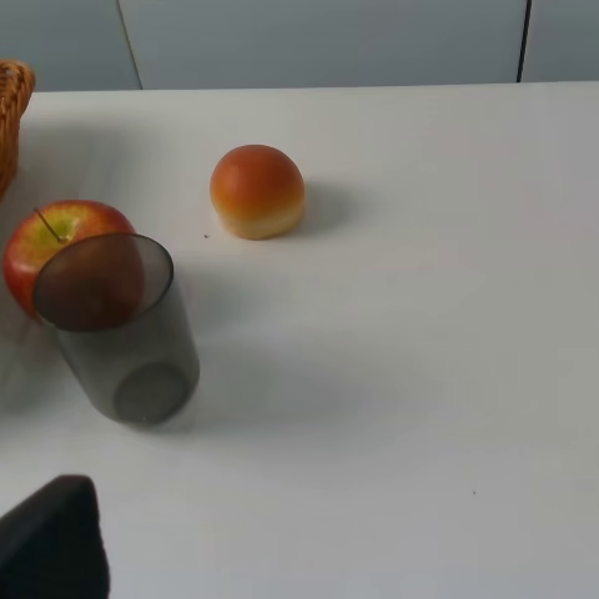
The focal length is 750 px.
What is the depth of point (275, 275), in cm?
51.3
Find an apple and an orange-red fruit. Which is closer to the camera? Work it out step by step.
Apple: at (58, 227), depth ~ 44.9 cm
Orange-red fruit: at (256, 190), depth ~ 51.0 cm
Comparison: 44.9 < 51.0
Closer: apple
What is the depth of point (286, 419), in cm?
43.3
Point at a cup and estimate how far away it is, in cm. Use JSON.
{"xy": [127, 330], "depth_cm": 36.1}
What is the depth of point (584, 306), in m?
0.484
